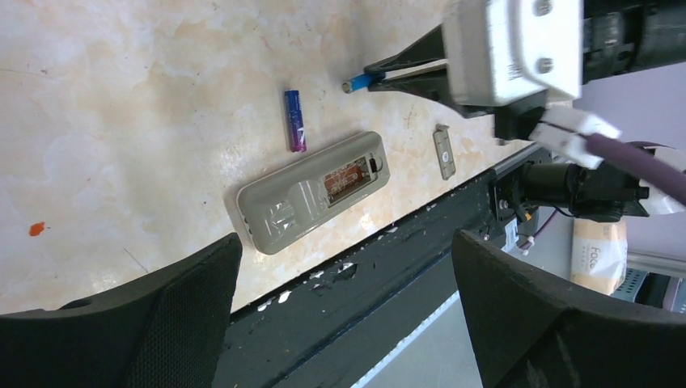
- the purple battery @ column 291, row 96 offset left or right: 4.0 centimetres left
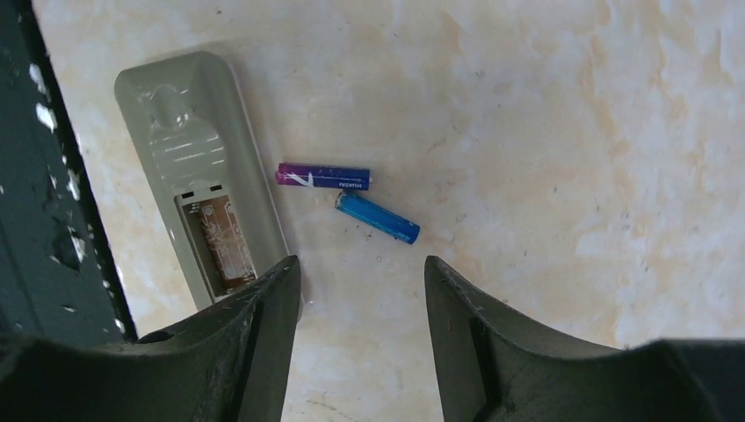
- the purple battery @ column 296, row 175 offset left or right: 3.1 centimetres left
